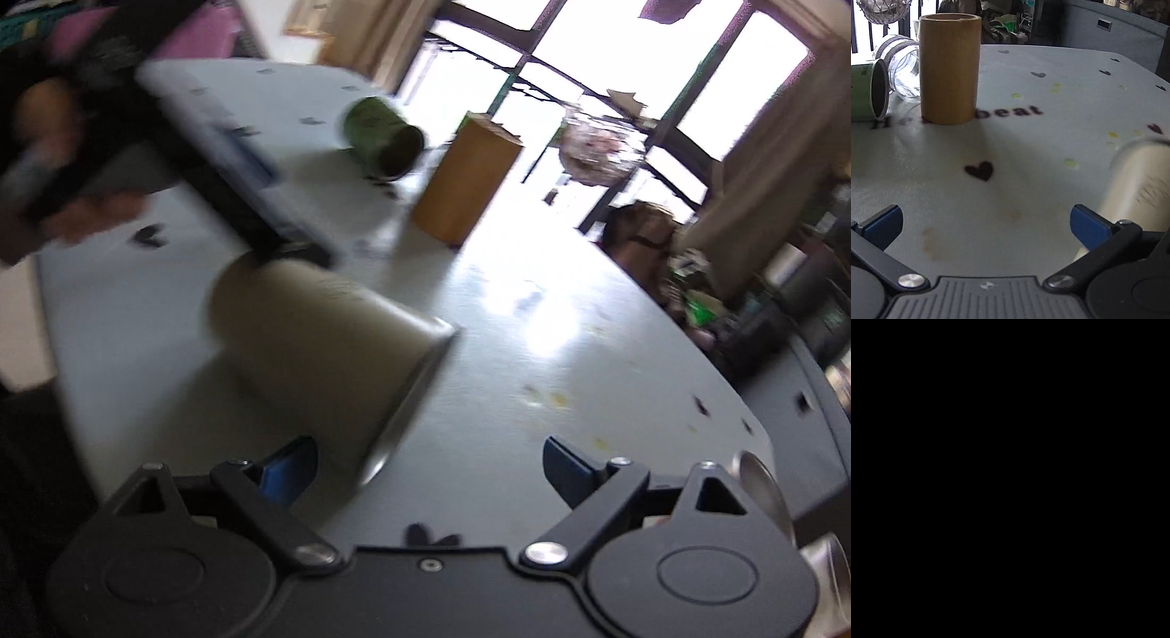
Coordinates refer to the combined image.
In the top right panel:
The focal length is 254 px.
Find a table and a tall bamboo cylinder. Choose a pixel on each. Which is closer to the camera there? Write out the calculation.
Table: pixel (884, 172), depth: about 22.0 cm
Tall bamboo cylinder: pixel (950, 69), depth: about 25.4 cm
Compare the depths: 22.0 < 25.4
Closer: table
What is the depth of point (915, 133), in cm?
27.1
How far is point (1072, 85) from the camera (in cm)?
42.4
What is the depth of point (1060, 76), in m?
0.452
